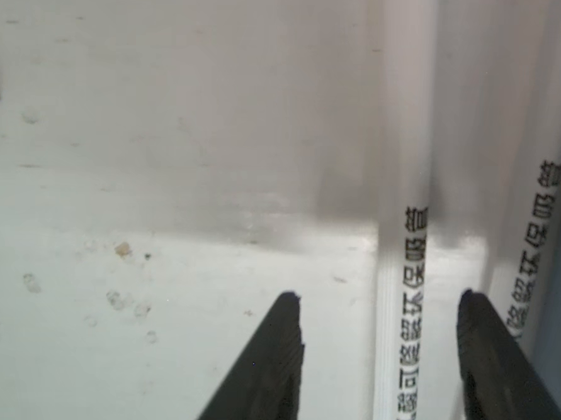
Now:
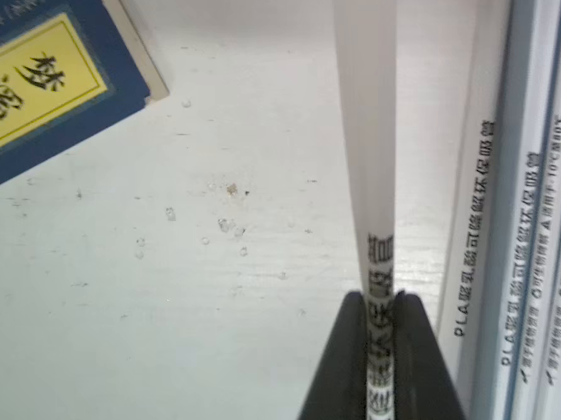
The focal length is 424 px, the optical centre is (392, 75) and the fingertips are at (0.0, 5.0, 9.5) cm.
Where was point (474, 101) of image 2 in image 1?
[535, 132]
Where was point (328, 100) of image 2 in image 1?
[273, 118]
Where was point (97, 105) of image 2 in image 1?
out of view
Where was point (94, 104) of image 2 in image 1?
out of view
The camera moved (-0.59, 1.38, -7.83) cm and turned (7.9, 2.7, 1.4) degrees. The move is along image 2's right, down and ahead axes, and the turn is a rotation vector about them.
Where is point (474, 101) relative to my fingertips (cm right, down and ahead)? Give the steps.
Match in image 1: (535, 132)
Lens distortion: small
Without the rotation = (535, 132) rotated by (-7.9, -2.7, -1.4) degrees = (519, 188)
Shift in y = 188 - 101 = 87 px
Pixels from centre = 188 - 75 = 113 px
Depth = (focal length · move down - pixels from centre · move ahead) / shift = (424 · 1.38 - 113 · (-7.83)) / 87 = (585.12 - (-884.79)) / 87 = 1469.91 / 87 = 16.9 cm
Right of the camera = (x - centre x) · depth / focal length = (474 - 392) · 16.9 / 424 = 3.3 cm
Down from the camera = (y - centre y) · depth / focal length = (101 - 75) · 16.9 / 424 = 1.0 cm
From the fingertips = (right, down, depth) - fingertips = (3.3, 1.0, 16.9) - (0.0, 5.0, 9.5) = (3.3, -4.0, 7.4) cm
Between the fingers? no
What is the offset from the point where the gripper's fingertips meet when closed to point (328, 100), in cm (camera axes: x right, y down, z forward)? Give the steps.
Match in image 1: (273, 118)
Lens distortion: small
Without the rotation = (273, 118) rotated by (-7.9, -2.7, -1.4) degrees = (250, 183)
Shift in y = 183 - 100 = 83 px
Pixels from centre = 183 - 75 = 108 px
Depth = (focal length · move down - pixels from centre · move ahead) / shift = (424 · 1.38 - 108 · (-7.83)) / 83 = (585.12 - (-845.64)) / 83 = 1430.76 / 83 = 17.2 cm
Right of the camera = (x - centre x) · depth / focal length = (328 - 392) · 17.2 / 424 = -2.6 cm
Down from the camera = (y - centre y) · depth / focal length = (100 - 75) · 17.2 / 424 = 1.0 cm
From the fingertips = (right, down, depth) - fingertips = (-2.6, 1.0, 17.2) - (0.0, 5.0, 9.5) = (-2.6, -4.0, 7.7) cm
Between the fingers? no
